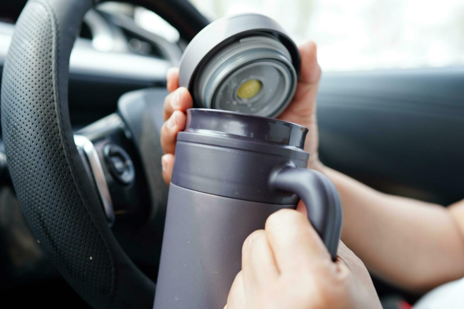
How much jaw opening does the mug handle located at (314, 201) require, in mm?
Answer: 20
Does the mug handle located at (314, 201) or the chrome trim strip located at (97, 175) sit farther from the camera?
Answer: chrome trim strip
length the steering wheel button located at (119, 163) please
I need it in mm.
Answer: 41
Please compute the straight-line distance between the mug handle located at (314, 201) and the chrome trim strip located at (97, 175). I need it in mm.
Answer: 214
